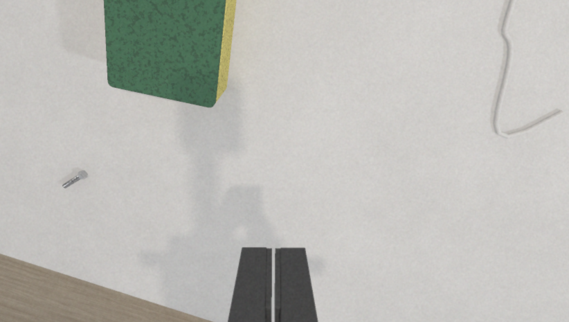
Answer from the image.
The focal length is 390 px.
Quick check: how far is the bolt @ column 77, row 178 from the sponge @ column 169, row 44?
Options: 27 cm | 16 cm
16 cm
Tell me by how much the bolt @ column 77, row 178 is farther from the camera than the sponge @ column 169, row 44.
Options: 5 cm | 1 cm | 2 cm | 9 cm
9 cm
How much extra depth does pixel column 147, row 213 have over pixel column 507, row 16?
Options: 16 cm | 10 cm
10 cm
In three-dimensional space, how far apart are pixel column 147, row 213 and pixel column 226, row 158?
Options: 1 cm | 2 cm | 9 cm | 4 cm
9 cm
is pixel column 226, row 158 closer than 13 cm to the camera
Options: No | Yes
No
